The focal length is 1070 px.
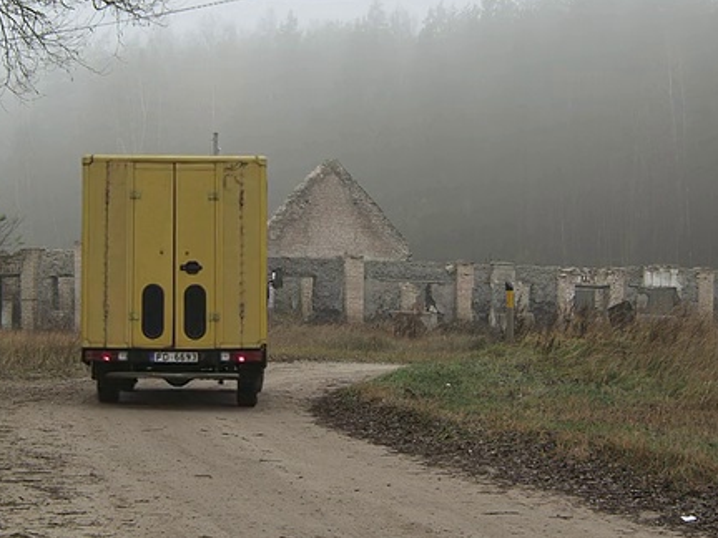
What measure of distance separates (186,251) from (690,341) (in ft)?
26.3

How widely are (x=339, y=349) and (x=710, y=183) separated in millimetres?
52921

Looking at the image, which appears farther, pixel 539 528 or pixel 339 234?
pixel 339 234

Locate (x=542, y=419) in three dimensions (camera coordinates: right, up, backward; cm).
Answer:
(211, -173, -1240)

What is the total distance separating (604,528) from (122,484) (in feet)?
12.8

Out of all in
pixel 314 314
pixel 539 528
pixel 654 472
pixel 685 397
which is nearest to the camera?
pixel 539 528

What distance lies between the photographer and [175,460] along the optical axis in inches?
398

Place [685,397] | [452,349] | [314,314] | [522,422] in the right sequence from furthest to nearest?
[314,314]
[452,349]
[685,397]
[522,422]

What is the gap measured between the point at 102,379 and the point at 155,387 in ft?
11.8

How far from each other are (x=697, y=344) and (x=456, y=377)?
3.70m

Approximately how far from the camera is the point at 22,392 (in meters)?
16.9

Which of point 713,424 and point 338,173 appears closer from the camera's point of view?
point 713,424

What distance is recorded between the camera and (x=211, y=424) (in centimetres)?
1309

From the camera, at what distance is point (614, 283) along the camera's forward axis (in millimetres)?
42567

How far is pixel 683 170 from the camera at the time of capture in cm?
7718

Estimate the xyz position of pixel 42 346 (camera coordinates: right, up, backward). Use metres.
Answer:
(-6.78, -1.66, -22.82)

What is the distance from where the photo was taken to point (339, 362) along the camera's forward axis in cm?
2637

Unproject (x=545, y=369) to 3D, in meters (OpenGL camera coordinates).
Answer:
(3.07, -1.65, -17.73)

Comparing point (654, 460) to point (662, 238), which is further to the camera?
point (662, 238)

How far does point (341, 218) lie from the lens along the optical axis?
4365 centimetres

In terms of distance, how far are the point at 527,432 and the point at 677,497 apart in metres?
2.92

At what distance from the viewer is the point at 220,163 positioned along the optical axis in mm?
14390

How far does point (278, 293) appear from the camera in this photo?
37.7m
